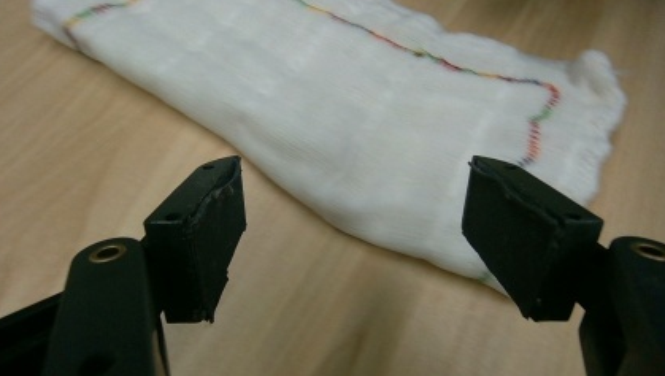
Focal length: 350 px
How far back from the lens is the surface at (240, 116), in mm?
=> Around 158 mm
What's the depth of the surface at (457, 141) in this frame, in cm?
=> Around 16.0 cm
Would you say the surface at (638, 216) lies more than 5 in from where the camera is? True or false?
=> True
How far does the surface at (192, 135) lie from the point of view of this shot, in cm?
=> Around 16.3 cm
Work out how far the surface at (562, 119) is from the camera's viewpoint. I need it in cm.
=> Around 17.1 cm
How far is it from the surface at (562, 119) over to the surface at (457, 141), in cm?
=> Around 5.9 cm
